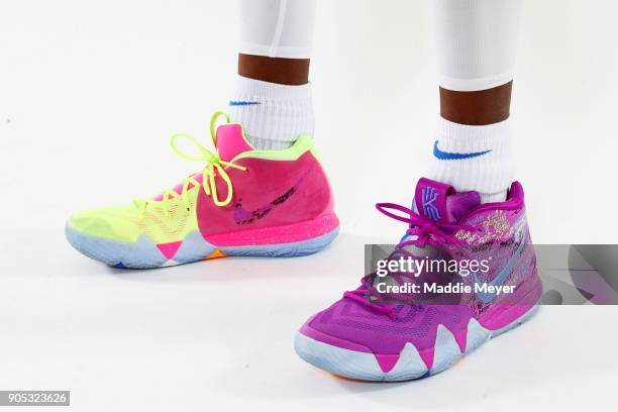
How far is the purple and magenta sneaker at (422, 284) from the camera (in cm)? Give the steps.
Edge pixels: (297, 354), (526, 212)
True size across the line of sight ≈ 24.3 cm
Size in the image = √((526 - 297)² + (354 - 212)²) = 269 px
Focal length ≈ 1830 px
Distance from the camera = focal length × true size / size in the image = 1830 × 24.3 / 269 = 165.3 cm
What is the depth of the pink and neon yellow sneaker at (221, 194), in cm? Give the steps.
Edge pixels: (65, 223), (333, 199)
True size across the line of sight ≈ 27.8 cm
Size in the image = √((333 - 65)² + (223 - 199)²) = 269 px
Distance from the camera = focal length × true size / size in the image = 1830 × 27.8 / 269 = 189.1 cm
